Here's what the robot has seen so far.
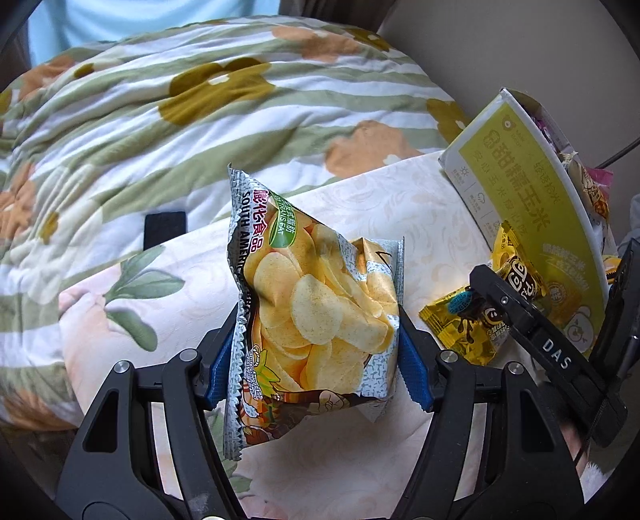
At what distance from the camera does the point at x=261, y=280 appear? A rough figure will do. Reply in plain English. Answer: The point at x=261, y=280 lies at roughly 75 mm from the camera.
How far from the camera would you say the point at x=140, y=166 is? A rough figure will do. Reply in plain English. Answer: The image puts the point at x=140, y=166 at a depth of 342 mm.
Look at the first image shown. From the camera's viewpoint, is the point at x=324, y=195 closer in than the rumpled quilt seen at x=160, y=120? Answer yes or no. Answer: Yes.
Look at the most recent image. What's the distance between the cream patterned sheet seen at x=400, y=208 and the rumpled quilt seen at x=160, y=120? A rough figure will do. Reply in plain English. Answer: The 3D distance between the cream patterned sheet seen at x=400, y=208 and the rumpled quilt seen at x=160, y=120 comes to 476 mm.
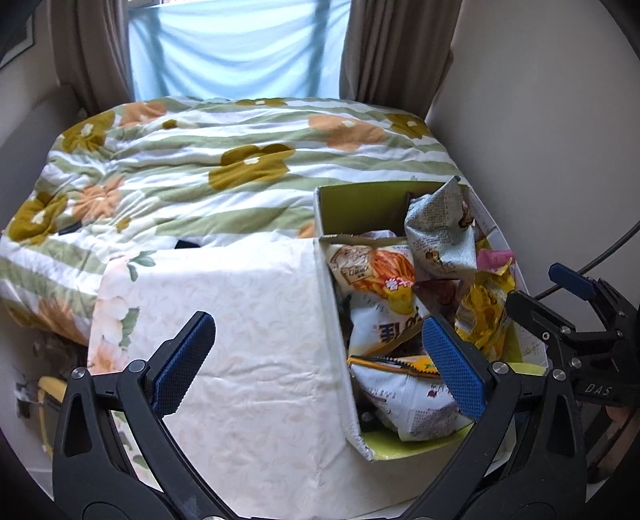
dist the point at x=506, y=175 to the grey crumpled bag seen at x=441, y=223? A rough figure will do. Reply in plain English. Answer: Between the point at x=506, y=175 and the grey crumpled bag seen at x=441, y=223, the distance is 844 mm.
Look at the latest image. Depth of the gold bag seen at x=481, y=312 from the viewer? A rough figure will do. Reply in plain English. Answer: The gold bag seen at x=481, y=312 is at a depth of 169 mm.
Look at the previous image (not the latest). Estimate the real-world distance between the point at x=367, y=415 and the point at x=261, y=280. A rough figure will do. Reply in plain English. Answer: From the point at x=367, y=415 to the point at x=261, y=280 it is 131 mm.
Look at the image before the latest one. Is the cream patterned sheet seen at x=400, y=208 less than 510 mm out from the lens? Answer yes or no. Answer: Yes.
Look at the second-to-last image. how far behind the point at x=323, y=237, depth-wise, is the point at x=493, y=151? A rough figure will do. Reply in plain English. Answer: The range offset of the point at x=493, y=151 beyond the point at x=323, y=237 is 93 mm.
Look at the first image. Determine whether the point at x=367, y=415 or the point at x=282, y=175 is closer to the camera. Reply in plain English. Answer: Of the point at x=367, y=415 and the point at x=282, y=175, the lower depth value goes to the point at x=367, y=415.
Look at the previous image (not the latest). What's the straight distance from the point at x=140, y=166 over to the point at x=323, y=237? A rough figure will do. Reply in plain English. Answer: Taking depth into account, the point at x=140, y=166 and the point at x=323, y=237 are 434 mm apart.
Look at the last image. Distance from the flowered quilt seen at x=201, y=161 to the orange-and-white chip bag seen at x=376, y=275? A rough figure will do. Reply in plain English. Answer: Going straight from the orange-and-white chip bag seen at x=376, y=275 to the flowered quilt seen at x=201, y=161 covers 789 mm.
